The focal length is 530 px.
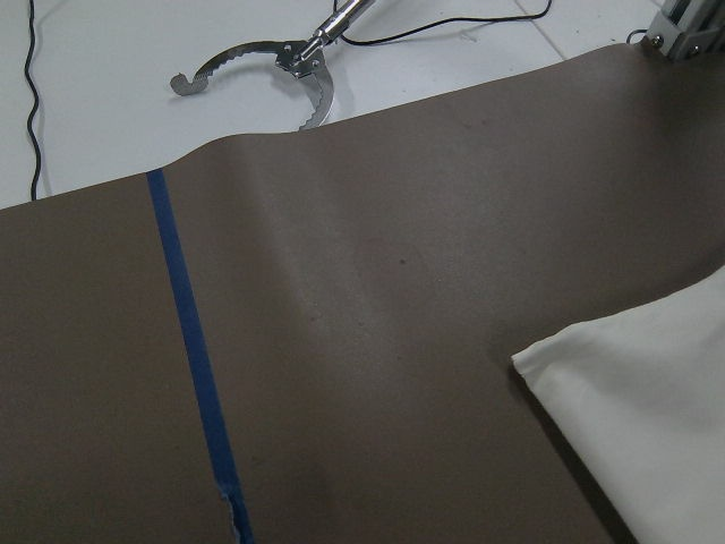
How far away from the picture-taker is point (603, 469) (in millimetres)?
246

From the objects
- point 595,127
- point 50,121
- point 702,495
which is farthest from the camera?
point 50,121

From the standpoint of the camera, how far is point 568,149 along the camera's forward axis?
34.6 centimetres

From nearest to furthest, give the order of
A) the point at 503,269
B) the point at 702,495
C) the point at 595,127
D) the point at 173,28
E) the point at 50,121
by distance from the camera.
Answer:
the point at 702,495 → the point at 503,269 → the point at 595,127 → the point at 50,121 → the point at 173,28

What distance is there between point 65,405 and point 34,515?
5.0 cm

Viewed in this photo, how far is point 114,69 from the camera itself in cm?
53.2

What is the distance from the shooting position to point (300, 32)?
564 millimetres

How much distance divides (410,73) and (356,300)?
1.099 feet

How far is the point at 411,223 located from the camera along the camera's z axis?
0.315 m

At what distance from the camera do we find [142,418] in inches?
10.07

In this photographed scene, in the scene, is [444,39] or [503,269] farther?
[444,39]

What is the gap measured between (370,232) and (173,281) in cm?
11.5

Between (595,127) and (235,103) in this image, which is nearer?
(595,127)

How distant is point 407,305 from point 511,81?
0.647 feet

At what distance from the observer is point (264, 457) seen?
9.75 inches

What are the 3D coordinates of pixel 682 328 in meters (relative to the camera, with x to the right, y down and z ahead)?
(0.171, 0.028, 0.282)

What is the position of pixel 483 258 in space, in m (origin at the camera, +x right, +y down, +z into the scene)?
(0.069, -0.009, 0.304)

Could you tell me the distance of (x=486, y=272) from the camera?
0.299 m

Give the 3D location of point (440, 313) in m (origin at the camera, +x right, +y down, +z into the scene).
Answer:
(0.042, 0.021, 0.286)

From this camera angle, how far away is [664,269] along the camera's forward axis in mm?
301

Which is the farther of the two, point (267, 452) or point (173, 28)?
point (173, 28)

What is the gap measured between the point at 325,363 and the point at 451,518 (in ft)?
0.307

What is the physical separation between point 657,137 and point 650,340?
0.153 meters
